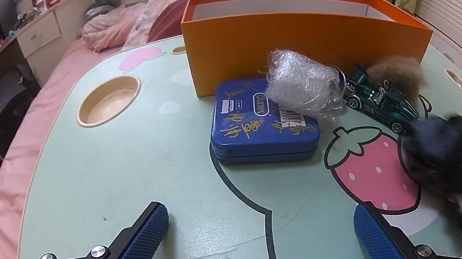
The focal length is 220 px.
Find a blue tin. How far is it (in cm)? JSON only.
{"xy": [261, 120], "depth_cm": 12.8}
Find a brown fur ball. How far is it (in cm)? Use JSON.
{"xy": [400, 74], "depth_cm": 14.3}
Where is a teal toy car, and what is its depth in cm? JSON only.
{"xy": [379, 99], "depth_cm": 15.1}
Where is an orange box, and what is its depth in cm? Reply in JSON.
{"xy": [308, 46], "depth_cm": 15.8}
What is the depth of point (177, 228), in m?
0.107
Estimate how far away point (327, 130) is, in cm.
15.3
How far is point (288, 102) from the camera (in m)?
0.121
